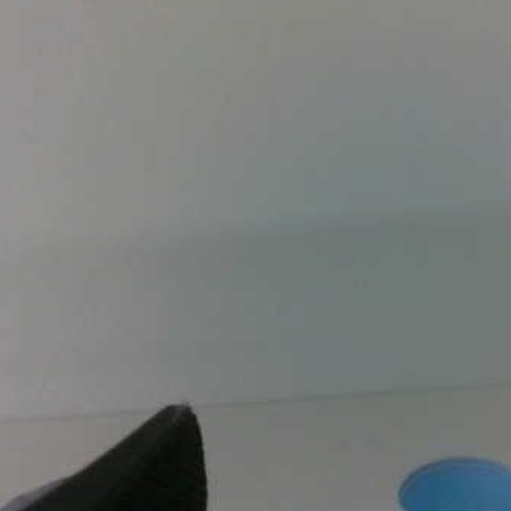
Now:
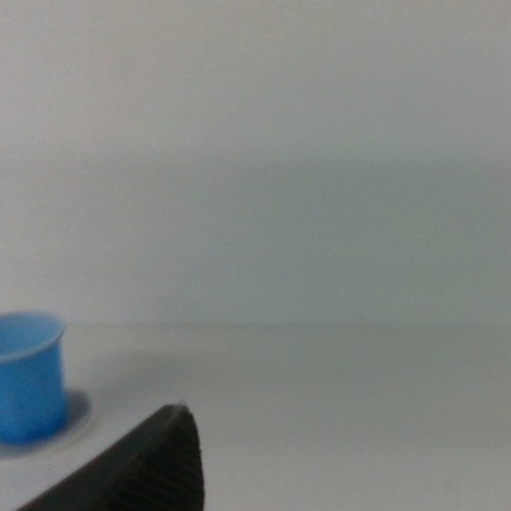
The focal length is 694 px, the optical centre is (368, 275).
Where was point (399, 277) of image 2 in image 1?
[417, 338]
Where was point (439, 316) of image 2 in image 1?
[462, 375]
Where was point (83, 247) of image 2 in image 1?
[98, 336]
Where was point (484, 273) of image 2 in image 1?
[503, 325]
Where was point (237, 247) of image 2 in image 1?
[250, 321]
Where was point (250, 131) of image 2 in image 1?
[254, 205]
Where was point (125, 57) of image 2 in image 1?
[129, 146]
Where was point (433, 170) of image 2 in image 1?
[439, 225]
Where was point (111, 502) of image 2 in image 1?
on the gripper
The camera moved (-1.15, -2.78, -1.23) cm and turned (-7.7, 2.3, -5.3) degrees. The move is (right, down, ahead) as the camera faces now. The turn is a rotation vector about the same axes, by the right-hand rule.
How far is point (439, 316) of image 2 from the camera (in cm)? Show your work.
In image 1: (462, 375)
Lens distortion: small
With the camera's turn undone = (462, 375) rotated by (7.7, -2.3, 5.3) degrees = (428, 288)
Parallax in y = 288 − 316 = -28 px
Pixels from centre = 288 − 275 = 13 px
Depth = (focal length × move down − pixels from centre × move ahead) / parallax = (694 × (-2.78) − 13 × (-1.23)) / (-28) = (-1929.32 − (-15.99)) / (-28) = -1913.33 / (-28) = 68.3 cm
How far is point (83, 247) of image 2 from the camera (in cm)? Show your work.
In image 1: (98, 336)
Lens distortion: small
With the camera's turn undone = (98, 336) rotated by (7.7, -2.3, 5.3) degrees = (65, 216)
Parallax in y = 216 − 247 = -31 px
Pixels from centre = 216 − 275 = -59 px
Depth = (focal length × move down − pixels from centre × move ahead) / parallax = (694 × (-2.78) − (-59) × (-1.23)) / (-31) = (-1929.32 − 72.57) / (-31) = -2001.89 / (-31) = 64.6 cm
